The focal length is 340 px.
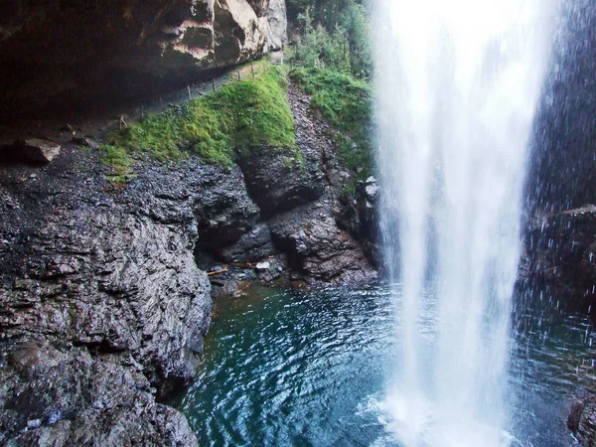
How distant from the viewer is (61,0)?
344 inches

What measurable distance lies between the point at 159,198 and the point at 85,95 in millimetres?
5654

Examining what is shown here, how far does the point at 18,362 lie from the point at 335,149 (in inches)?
593

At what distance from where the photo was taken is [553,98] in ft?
53.4

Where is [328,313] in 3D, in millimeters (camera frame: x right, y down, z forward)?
(1138, 3376, 12914)

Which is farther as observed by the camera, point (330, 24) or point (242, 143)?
point (330, 24)

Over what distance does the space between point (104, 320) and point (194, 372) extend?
2.81 m

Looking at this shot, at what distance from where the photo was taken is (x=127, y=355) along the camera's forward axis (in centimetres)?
807

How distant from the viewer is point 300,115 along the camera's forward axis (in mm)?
18250

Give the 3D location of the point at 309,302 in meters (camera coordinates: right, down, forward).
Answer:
(0.46, 3.17, 13.80)

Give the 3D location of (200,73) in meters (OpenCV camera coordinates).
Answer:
(-4.75, -7.31, 16.70)

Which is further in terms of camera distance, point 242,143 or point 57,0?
point 242,143

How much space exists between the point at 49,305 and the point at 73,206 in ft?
13.4

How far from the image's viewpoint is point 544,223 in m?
15.5

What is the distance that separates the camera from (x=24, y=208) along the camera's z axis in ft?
33.5

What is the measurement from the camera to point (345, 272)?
1599 cm

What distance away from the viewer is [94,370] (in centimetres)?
720

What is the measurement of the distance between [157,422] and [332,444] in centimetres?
361

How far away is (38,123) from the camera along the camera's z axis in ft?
42.3

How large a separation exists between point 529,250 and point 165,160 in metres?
16.4

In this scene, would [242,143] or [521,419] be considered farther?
[242,143]

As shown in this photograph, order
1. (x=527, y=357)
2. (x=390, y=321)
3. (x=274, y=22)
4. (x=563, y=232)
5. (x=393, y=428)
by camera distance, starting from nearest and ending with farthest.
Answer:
(x=393, y=428) → (x=527, y=357) → (x=390, y=321) → (x=563, y=232) → (x=274, y=22)

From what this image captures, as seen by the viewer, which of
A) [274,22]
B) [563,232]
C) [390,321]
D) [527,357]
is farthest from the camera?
[274,22]
